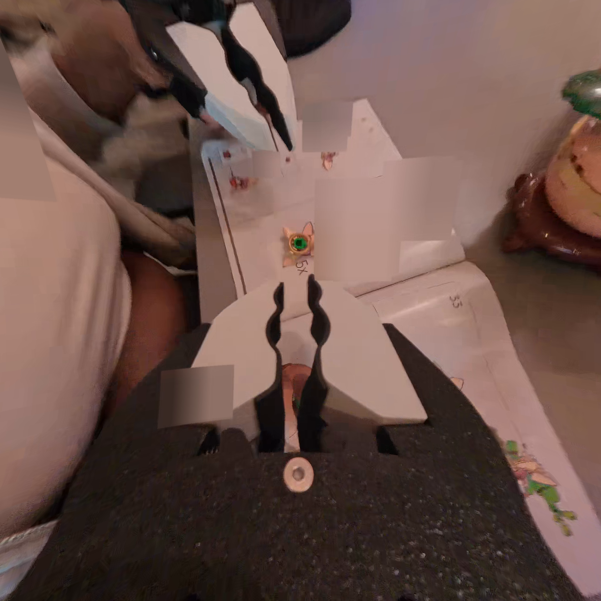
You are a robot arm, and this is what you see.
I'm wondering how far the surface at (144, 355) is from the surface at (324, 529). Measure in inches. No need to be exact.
I'd say 8 in.
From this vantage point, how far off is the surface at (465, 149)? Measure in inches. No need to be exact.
The surface at (465, 149) sits about 9 in away.
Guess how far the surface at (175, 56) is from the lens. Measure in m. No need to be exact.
It's 0.15 m away.
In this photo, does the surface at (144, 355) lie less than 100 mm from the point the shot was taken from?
no
